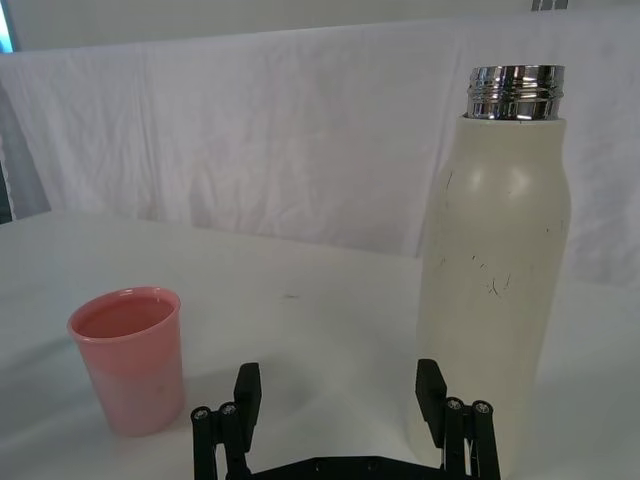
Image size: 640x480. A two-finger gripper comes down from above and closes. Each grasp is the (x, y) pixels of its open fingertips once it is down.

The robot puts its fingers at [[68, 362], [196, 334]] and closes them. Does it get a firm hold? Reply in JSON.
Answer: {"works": true}

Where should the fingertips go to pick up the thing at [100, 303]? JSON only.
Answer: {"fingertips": [[58, 370], [200, 329]]}

